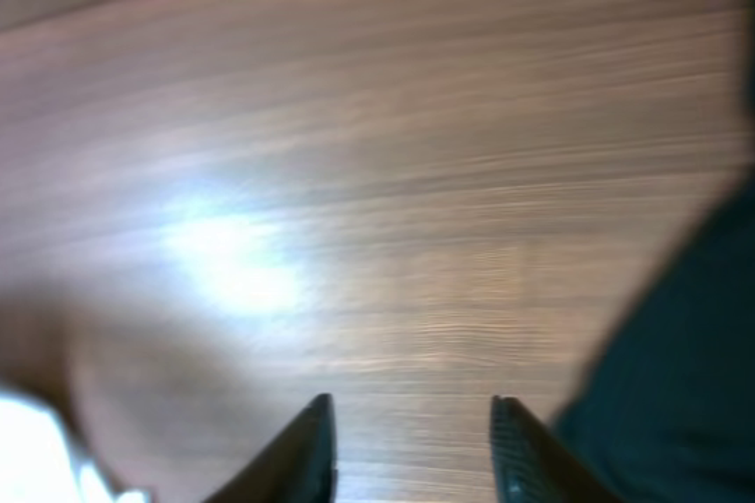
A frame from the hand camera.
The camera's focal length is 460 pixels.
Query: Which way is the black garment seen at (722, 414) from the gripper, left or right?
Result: Right!
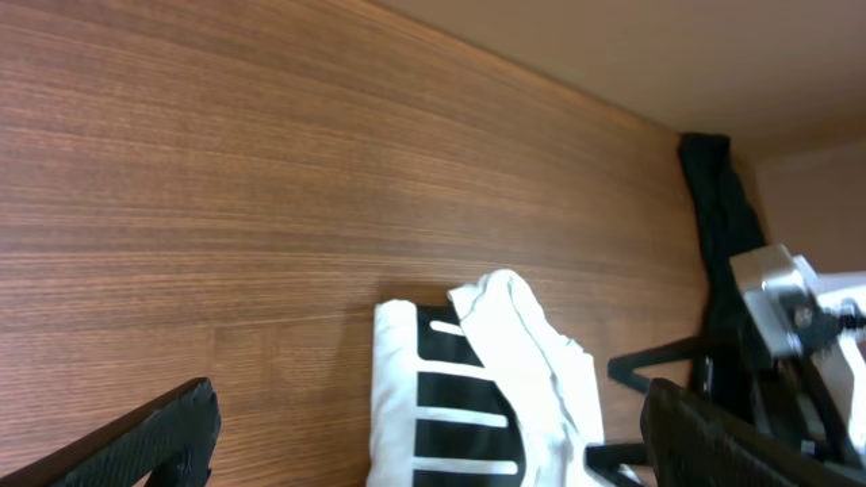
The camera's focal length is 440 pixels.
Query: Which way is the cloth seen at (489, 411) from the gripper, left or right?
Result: Right!
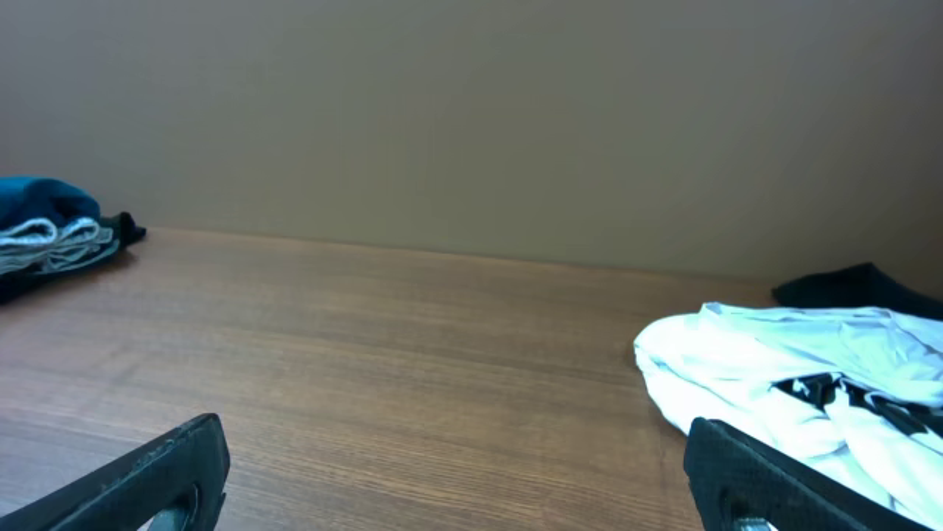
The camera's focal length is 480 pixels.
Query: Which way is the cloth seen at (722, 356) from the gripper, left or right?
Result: Right!
